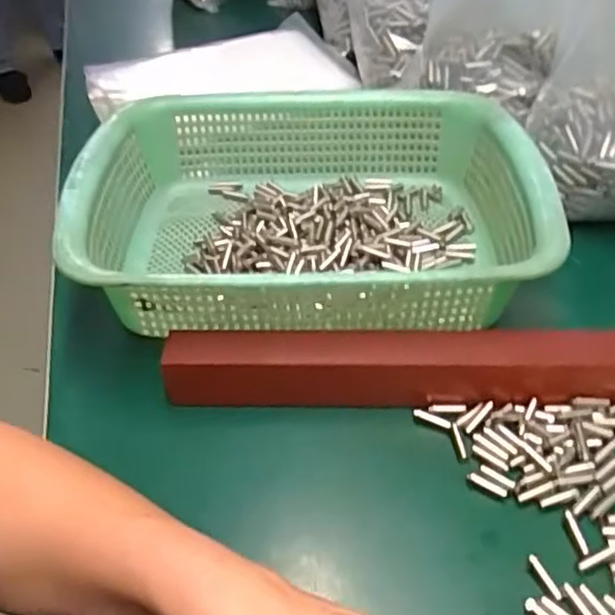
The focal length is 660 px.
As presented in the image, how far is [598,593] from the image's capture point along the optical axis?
0.300m

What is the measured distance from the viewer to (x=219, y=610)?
0.237m

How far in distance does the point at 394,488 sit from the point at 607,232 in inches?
10.59

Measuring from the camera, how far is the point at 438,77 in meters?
0.516

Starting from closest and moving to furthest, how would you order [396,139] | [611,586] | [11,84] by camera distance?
[611,586] < [396,139] < [11,84]

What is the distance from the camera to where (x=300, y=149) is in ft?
1.703

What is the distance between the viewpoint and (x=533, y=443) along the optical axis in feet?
1.159

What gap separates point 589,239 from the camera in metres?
0.487

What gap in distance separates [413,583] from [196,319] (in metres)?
0.181

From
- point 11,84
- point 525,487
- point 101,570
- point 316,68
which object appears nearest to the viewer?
point 101,570

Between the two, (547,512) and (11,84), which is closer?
(547,512)

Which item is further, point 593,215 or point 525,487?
point 593,215

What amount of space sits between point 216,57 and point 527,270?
18.45 inches

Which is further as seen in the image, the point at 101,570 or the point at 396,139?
the point at 396,139

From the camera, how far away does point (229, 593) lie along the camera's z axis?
24.2 centimetres

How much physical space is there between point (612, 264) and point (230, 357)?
0.303 metres

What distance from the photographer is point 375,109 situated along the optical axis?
500 mm

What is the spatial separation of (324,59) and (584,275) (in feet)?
1.227

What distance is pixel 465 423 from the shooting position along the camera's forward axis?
1.203 ft

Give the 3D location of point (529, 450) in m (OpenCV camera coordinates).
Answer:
(0.118, 0.074, 0.351)

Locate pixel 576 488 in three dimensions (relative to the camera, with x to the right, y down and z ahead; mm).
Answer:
(137, 90, 336)

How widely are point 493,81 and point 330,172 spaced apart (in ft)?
0.477

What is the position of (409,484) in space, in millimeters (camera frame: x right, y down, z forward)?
(54, 92, 352)
